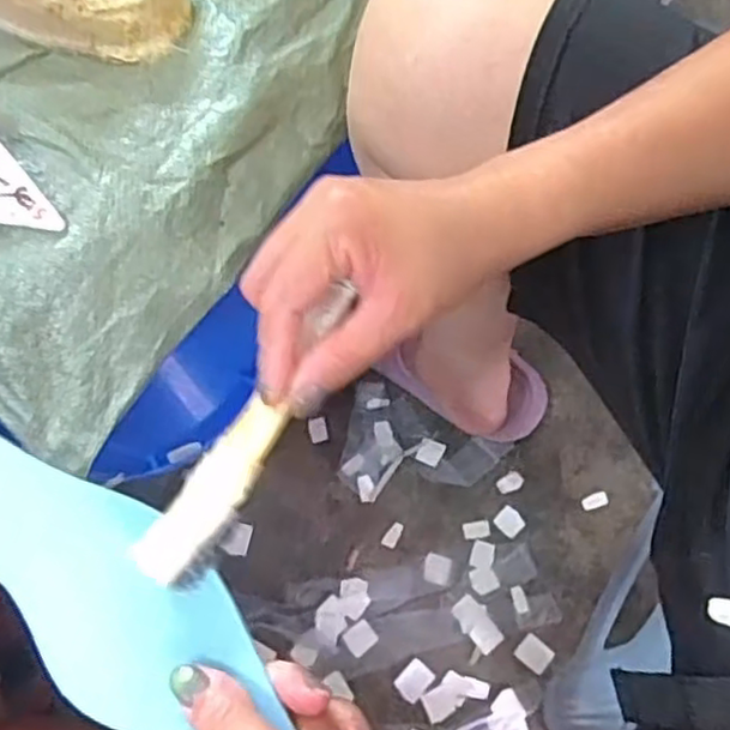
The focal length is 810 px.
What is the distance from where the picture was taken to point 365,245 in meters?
0.32

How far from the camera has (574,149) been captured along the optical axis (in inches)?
13.38

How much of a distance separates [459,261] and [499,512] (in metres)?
0.55

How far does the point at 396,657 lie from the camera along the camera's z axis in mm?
798

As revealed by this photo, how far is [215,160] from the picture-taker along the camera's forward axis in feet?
1.78

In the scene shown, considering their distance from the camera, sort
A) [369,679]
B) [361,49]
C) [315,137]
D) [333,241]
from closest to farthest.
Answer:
1. [333,241]
2. [361,49]
3. [315,137]
4. [369,679]

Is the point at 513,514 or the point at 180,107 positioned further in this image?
the point at 513,514

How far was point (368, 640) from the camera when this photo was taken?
80.4 cm

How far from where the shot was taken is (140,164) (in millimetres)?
535

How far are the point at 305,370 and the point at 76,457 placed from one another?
0.873 feet

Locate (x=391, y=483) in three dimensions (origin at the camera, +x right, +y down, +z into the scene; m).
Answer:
(0.029, 0.124, 0.858)

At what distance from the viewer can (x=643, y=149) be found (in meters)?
0.33

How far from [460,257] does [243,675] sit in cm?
19.1

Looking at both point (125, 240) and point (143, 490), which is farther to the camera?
point (143, 490)

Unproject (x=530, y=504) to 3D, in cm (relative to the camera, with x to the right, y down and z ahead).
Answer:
(17.1, 14.2, 83.4)

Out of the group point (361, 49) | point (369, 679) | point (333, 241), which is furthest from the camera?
point (369, 679)

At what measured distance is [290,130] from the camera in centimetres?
57.3

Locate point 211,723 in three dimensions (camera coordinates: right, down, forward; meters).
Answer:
(-0.058, 0.136, 0.321)

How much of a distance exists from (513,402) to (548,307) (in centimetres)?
34.8

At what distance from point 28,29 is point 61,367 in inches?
9.70

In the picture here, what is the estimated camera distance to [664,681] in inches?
14.52

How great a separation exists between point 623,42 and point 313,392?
281 mm
